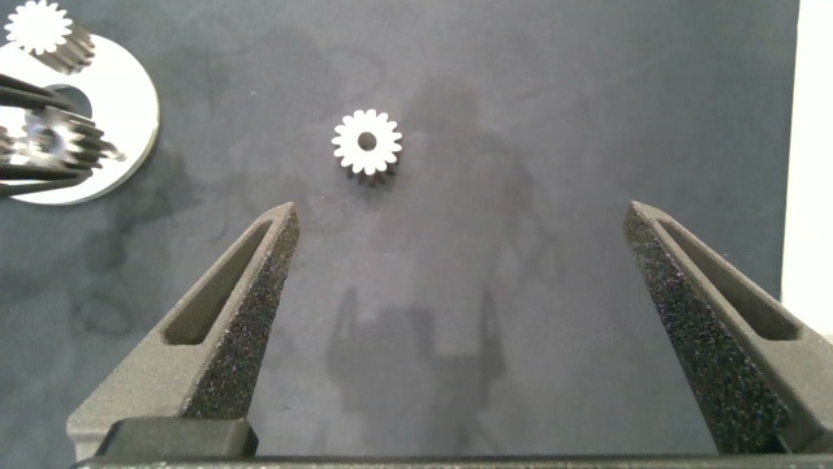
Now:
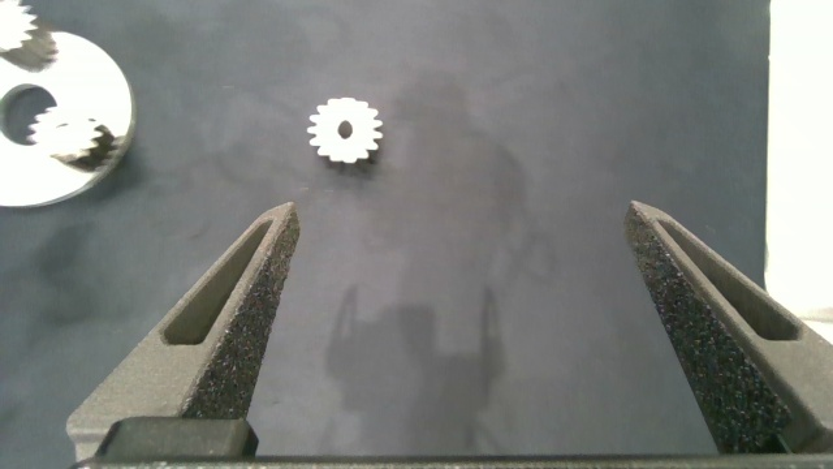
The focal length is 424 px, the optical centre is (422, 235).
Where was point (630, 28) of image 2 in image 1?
[653, 51]
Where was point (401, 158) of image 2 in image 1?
[420, 171]
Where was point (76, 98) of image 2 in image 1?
[108, 100]
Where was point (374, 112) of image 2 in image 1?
[393, 124]
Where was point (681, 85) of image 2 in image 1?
[701, 110]
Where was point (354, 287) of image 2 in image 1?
[369, 297]
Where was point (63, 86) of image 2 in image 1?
[96, 89]
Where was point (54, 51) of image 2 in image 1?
[91, 54]
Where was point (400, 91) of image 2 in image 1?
[422, 105]
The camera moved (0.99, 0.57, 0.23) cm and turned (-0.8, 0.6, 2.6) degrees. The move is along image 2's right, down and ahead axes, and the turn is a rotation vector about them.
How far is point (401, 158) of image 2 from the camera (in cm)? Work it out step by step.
In image 1: (420, 171)
Lens distortion: small
Corrected for the turn = (420, 171) rotated by (0.8, -0.6, -2.6) degrees = (413, 165)
Disparity in x = 413 - 401 = 12 px
Pixels from centre = 413 - 422 = -9 px
Depth = (focal length · move right - pixels from centre · move ahead) / disparity = (424 · 0.99 - (-9) · 0.23) / 12 = (419.76 - (-2.07)) / 12 = 421.83 / 12 = 35.2 cm
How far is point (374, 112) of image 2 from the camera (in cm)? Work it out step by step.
In image 1: (393, 124)
Lens distortion: small
Corrected for the turn = (393, 124) rotated by (0.8, -0.6, -2.6) degrees = (383, 119)
Disparity in x = 383 - 374 = 9 px, too small to triangulate
Depth ≈ 31.9 cm
